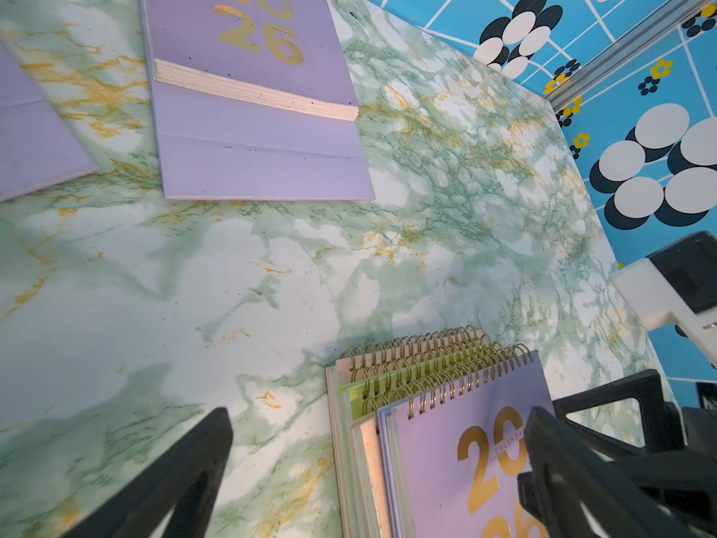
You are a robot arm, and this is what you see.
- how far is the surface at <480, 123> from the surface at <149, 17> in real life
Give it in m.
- 0.390 m or so.
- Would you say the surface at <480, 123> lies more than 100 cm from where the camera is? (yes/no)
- no
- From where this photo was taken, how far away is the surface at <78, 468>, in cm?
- 13.7 cm, roughly.
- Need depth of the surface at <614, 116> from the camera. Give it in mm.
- The surface at <614, 116> sits about 611 mm away.
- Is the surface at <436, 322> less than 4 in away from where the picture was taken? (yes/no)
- no
